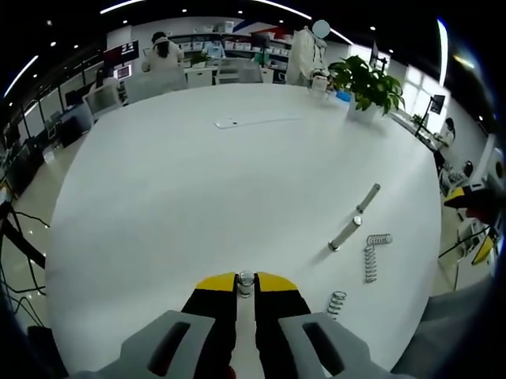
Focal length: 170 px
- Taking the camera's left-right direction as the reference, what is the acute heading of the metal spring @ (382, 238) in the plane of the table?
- around 3°
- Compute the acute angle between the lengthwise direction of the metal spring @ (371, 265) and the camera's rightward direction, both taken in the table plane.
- around 77°
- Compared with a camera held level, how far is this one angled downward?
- around 45°
